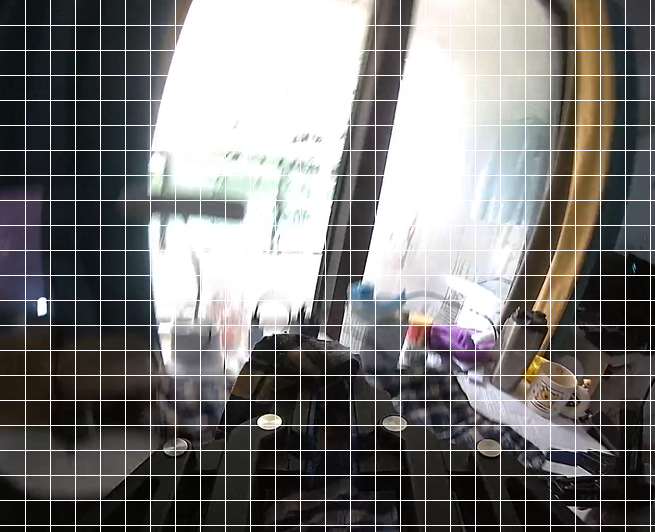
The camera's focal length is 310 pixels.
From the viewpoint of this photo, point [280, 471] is six centimetres away.
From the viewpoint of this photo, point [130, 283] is thirty-seven centimetres away.
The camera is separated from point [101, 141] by twenty-nine centimetres.
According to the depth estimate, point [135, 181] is thirty-two centimetres from the camera.
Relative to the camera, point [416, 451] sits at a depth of six centimetres.
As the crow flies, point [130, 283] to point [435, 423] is forty-nine centimetres.
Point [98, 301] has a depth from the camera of thirty-six centimetres.
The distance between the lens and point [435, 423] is thirty-eight centimetres.
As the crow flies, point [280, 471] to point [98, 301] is forty-five centimetres.
